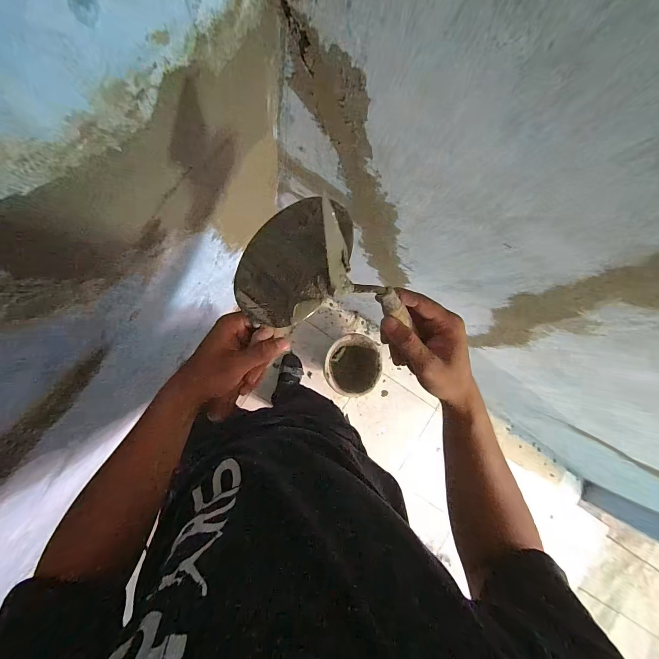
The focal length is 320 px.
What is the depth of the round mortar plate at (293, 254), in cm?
36.4
